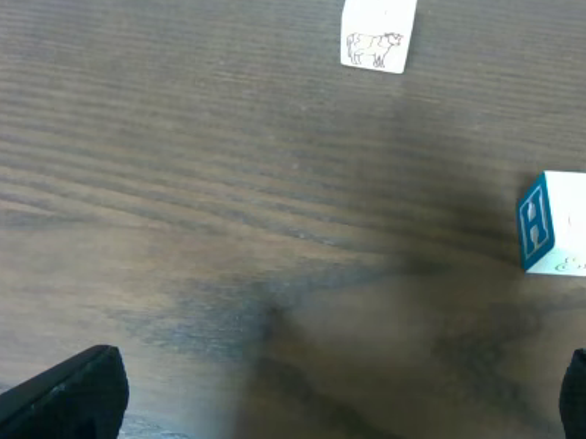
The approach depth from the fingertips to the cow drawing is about 15.3 centimeters.
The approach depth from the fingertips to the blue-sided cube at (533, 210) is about 8.9 centimeters.
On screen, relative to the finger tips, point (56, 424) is lower.
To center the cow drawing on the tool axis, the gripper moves 1.1 centimeters to the right and 4.3 centimeters up.
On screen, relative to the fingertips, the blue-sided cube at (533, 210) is higher.
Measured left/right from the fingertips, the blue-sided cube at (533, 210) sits 7.4 centimeters to the right.
